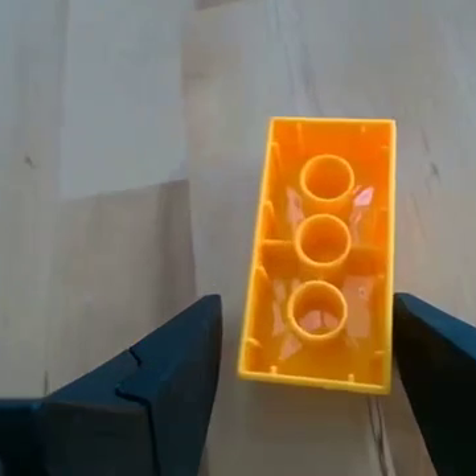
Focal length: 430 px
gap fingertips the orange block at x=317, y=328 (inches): 0.5
